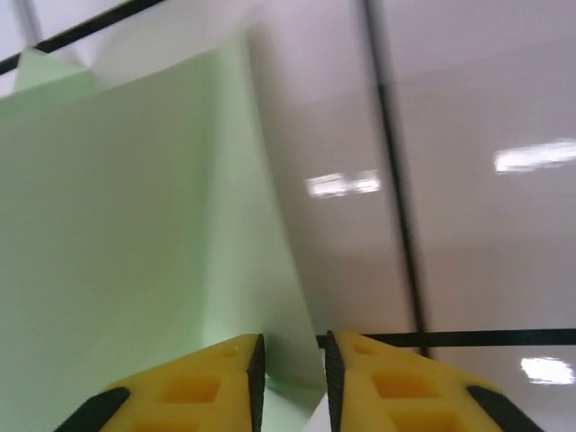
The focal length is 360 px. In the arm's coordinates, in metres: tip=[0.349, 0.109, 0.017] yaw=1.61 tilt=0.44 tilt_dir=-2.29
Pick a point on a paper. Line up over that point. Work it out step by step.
Paper: at (145, 254)
Where the gripper would land: (301, 341)
Error right in the picture ≈ -0.050 m
Error up in the picture ≈ 0.022 m
Picture right, in the arm's axes = (cos(yaw), sin(yaw)) = (cos(1.61), sin(1.61)) = (-0.039, 0.999)
Picture up, in the arm's axes = (-sin(yaw), cos(yaw)) = (-0.999, -0.039)
Move = error right * picture right + error up * picture up = -0.050 * (-0.039, 0.999) + 0.022 * (-0.999, -0.039) = (-0.020, -0.051) m
Target = tip + move = (0.349, 0.109) + (-0.020, -0.051) = (0.329, 0.058) m
Distance to move = sqrt((-0.020)^2 + (-0.051)^2) = 0.055 m
Lined up before moving (within 0.02 m)? 0.055 >= 0.02, so no
